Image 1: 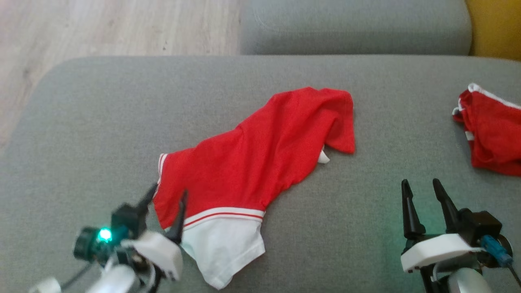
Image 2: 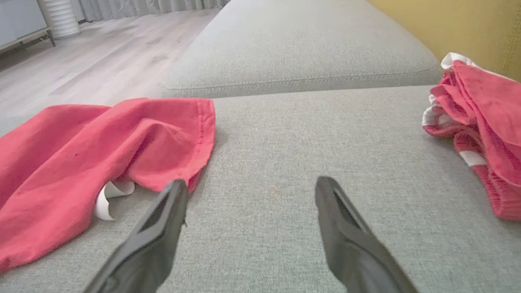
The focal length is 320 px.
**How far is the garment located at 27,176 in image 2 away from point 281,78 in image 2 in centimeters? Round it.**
Roughly 42 centimetres in a straight line.

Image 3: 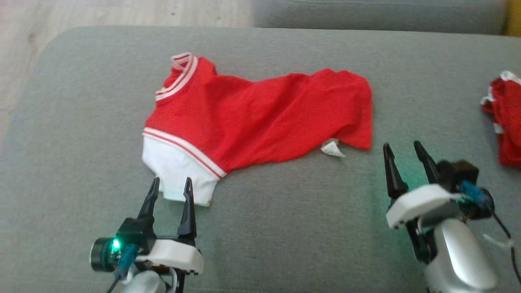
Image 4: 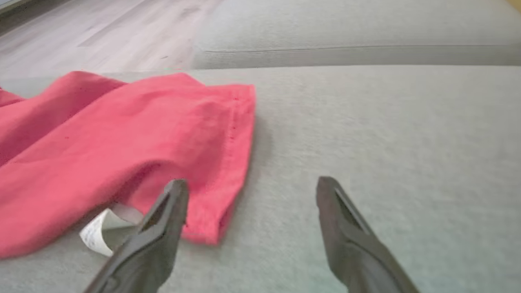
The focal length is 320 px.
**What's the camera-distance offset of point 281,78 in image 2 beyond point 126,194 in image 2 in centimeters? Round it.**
About 33 centimetres further away.

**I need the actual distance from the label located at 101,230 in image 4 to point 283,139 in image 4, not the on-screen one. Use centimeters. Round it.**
Close to 13 centimetres.

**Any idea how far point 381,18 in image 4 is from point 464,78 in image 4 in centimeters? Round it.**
About 24 centimetres, straight-line.

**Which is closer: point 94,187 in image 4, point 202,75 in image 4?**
That's point 94,187 in image 4.

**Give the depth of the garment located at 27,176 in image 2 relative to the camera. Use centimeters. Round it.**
It's roughly 26 centimetres from the lens.

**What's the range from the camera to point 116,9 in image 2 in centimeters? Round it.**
The camera is 363 centimetres from point 116,9 in image 2.

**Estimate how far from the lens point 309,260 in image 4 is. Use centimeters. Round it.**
15 centimetres.

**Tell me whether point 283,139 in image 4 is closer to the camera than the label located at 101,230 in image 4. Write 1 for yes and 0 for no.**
0

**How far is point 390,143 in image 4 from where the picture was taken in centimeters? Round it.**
Looks like 22 centimetres.

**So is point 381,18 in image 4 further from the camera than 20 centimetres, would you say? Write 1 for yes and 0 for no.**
1

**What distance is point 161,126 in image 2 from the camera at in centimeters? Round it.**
Approximately 26 centimetres.

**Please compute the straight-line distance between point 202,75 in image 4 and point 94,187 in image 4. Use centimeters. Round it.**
Straight line: 20 centimetres.

